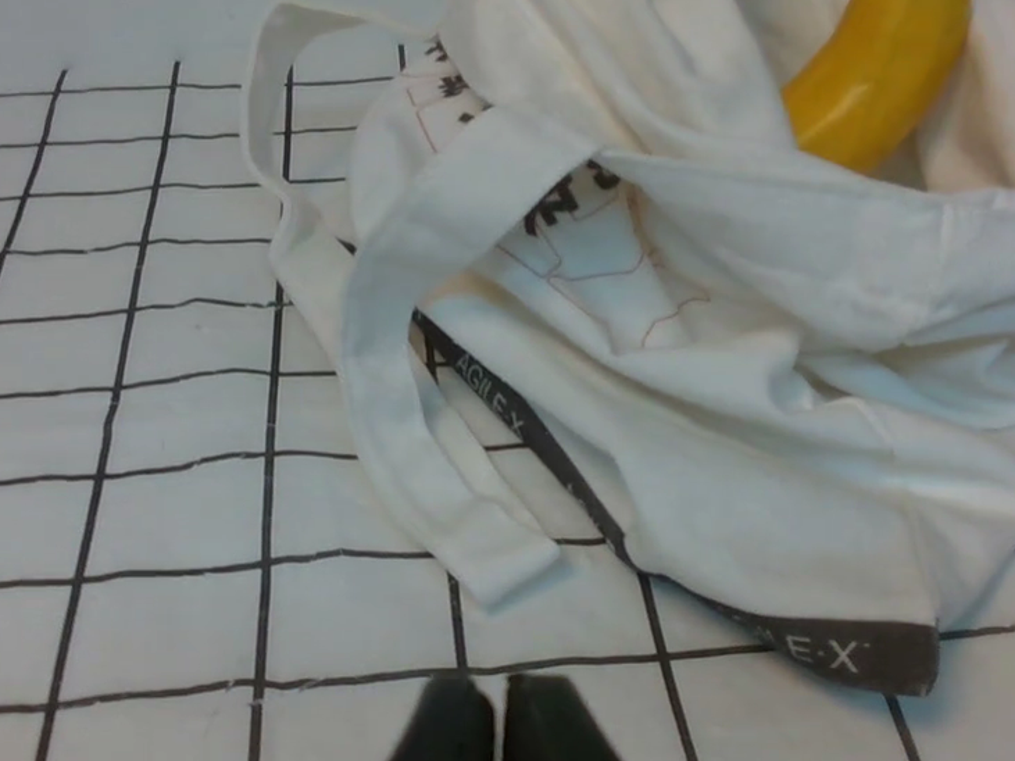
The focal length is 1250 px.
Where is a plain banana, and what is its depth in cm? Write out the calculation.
Location: (871, 82)
Edge pixels: (840, 20), (942, 90)
Size in the image = sqrt((942 - 840)^2 + (90 - 20)^2) = 124 px
Real size ≈ 3.5 cm
Distance from the camera = focal length * real size / size in the image = 1250 * 3.5 / 124 = 35.3 cm
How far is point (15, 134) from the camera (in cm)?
47.4
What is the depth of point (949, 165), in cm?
37.7
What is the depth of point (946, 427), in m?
0.320
